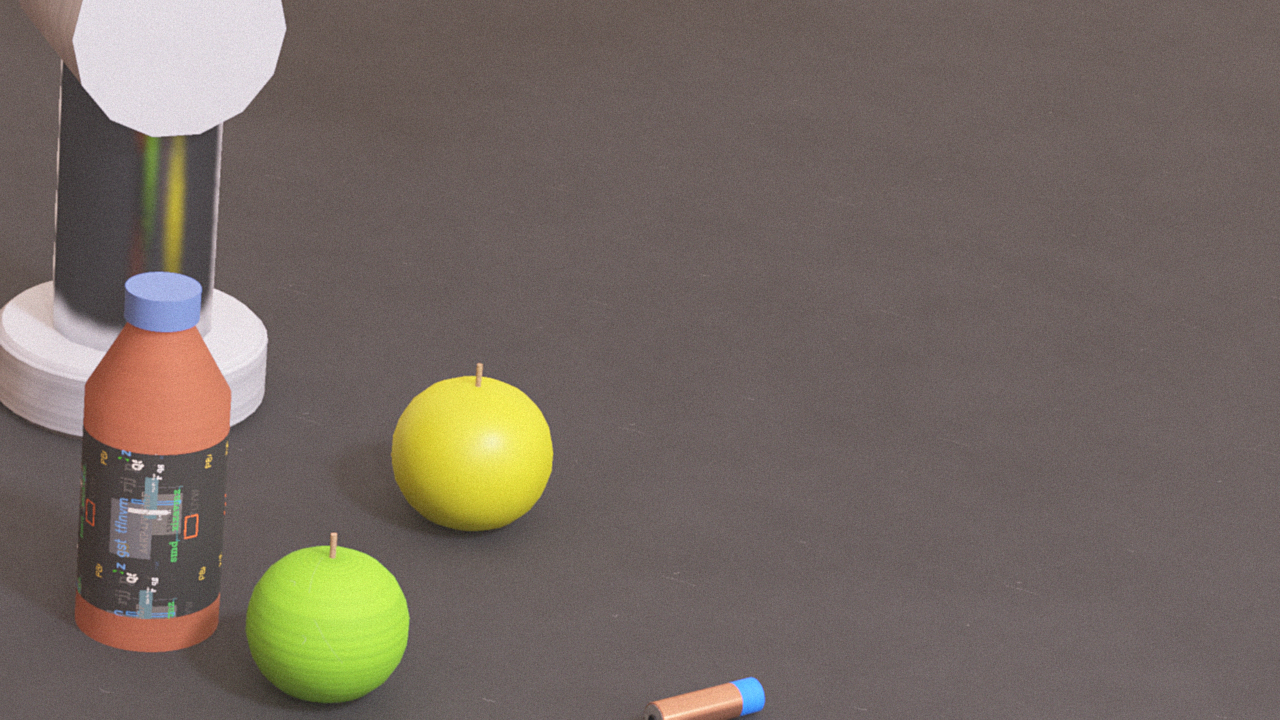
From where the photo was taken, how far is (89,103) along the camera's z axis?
1741mm

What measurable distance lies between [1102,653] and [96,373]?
443 mm

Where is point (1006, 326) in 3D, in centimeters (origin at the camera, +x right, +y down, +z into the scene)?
(18.6, -1.7, 200.3)

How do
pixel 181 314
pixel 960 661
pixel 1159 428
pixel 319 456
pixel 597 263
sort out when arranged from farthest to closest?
pixel 597 263
pixel 1159 428
pixel 319 456
pixel 960 661
pixel 181 314

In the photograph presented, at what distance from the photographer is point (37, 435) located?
5.831 feet

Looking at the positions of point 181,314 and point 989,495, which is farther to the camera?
point 989,495

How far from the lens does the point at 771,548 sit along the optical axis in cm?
174.3

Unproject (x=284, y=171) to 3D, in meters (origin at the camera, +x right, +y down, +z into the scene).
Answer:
(-0.190, -0.100, 2.106)

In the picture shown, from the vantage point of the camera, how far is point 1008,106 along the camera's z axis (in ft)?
7.59

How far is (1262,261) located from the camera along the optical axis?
2.12 meters

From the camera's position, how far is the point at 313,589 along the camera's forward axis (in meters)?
1.55

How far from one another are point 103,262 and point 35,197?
11.22 inches

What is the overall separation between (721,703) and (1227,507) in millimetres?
349

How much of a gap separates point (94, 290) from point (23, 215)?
0.26m

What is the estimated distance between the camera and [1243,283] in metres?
2.09

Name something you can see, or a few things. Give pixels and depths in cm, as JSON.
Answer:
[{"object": "bottle", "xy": [153, 476], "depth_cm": 156.9}]

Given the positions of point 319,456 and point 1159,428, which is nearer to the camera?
point 319,456

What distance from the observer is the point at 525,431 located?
1.70 meters
